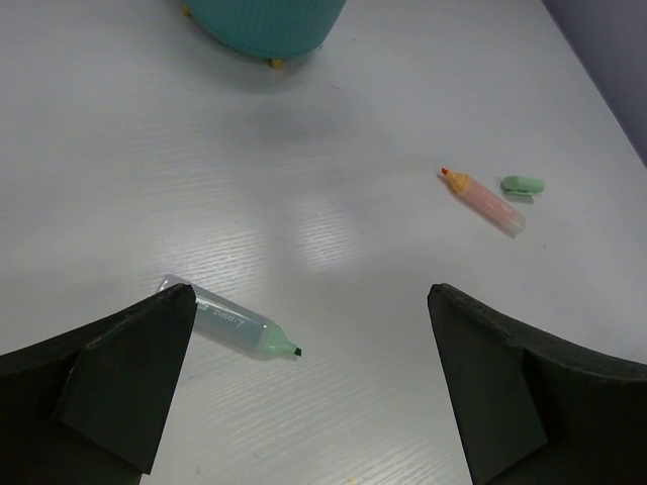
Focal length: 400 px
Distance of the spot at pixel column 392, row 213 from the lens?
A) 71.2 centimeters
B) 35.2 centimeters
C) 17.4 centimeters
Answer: B)
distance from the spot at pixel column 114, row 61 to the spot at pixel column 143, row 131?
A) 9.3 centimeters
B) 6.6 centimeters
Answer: B)
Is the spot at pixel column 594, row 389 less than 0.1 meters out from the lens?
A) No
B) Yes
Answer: B)
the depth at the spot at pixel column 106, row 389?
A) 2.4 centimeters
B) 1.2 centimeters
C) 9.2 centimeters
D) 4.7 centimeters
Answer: C)
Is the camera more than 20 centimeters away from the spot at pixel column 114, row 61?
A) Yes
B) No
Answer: A)
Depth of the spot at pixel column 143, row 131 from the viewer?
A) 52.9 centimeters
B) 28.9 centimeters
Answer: B)
